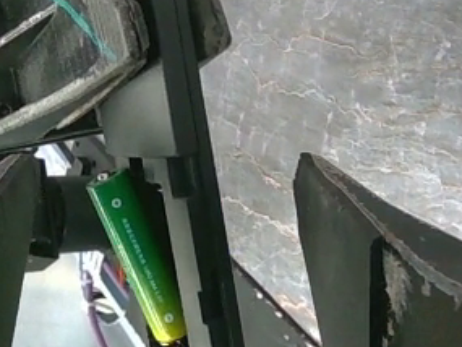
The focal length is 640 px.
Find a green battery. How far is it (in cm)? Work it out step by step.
Pixel: (112, 193)
Opposite edges: (106, 174), (175, 340)
Size in the image = sqrt((175 - 106)^2 + (340 - 174)^2) = 180 px
True size ≈ 4.3 cm
Depth = focal length * true size / size in the image = 640 * 4.3 / 180 = 15.3 cm
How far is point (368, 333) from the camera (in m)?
0.096
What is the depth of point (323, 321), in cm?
12.4
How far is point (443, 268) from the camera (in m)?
0.081
